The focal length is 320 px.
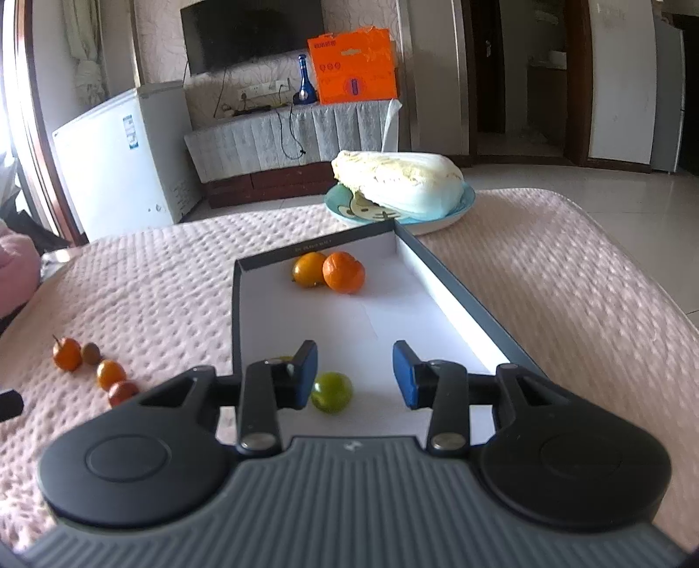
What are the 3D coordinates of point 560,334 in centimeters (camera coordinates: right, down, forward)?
(17.3, 5.6, 22.9)

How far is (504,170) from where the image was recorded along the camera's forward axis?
2.018m

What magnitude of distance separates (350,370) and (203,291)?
8.27 inches

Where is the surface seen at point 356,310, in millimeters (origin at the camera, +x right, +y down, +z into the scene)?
(1, 37, 288)

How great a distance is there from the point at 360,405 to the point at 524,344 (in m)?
0.138

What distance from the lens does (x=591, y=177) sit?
1.855 metres

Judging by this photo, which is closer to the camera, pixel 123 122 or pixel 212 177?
pixel 123 122

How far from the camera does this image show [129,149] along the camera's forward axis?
1.383m

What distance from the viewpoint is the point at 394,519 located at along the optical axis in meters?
0.037

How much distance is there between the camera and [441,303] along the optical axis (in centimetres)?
27.3

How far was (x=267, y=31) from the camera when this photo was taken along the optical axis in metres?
1.523

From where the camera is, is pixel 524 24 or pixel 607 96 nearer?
pixel 607 96

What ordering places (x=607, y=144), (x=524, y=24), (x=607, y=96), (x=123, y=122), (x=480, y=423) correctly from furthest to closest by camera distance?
1. (x=524, y=24)
2. (x=607, y=144)
3. (x=607, y=96)
4. (x=123, y=122)
5. (x=480, y=423)

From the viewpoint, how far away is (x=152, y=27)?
4.780 ft

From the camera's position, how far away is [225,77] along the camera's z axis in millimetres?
1747

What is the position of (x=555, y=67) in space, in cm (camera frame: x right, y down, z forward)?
(177.9, -178.1, 205.3)

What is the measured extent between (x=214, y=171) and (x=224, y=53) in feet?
2.587

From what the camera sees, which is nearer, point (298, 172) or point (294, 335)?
point (294, 335)

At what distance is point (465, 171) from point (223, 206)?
157.4cm

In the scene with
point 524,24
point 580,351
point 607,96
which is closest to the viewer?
point 580,351

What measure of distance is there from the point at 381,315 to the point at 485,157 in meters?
2.231

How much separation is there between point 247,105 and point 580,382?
2217 mm

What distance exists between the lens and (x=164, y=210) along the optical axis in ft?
5.293
